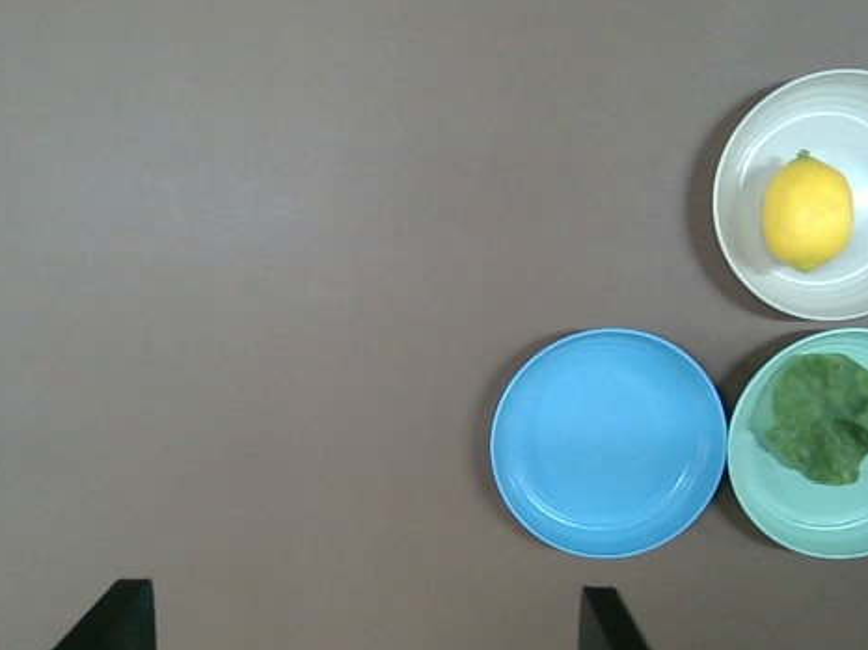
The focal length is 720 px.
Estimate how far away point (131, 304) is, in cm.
62.8
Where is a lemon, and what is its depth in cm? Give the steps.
Position in the image: (807, 215)
Edge pixels: (783, 263), (833, 168)
Size in pixels = sqrt((833 - 783)^2 + (263 - 168)^2) = 107 px
Actual size ≈ 7.9 cm
Depth = focal length * actual size / size in pixels = 720 * 7.9 / 107 = 53.2 cm
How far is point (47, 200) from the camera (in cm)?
61.9
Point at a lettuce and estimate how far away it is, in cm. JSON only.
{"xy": [839, 419], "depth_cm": 61.0}
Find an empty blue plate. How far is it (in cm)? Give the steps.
Position in the image: (608, 442)
Edge pixels: (490, 443), (725, 443)
Size in pixels = 725 - 490 = 235 px
Actual size ≈ 19.6 cm
Depth = focal length * actual size / size in pixels = 720 * 19.6 / 235 = 60.1 cm
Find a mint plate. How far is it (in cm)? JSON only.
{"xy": [855, 520], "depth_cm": 62.1}
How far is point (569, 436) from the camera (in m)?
0.62
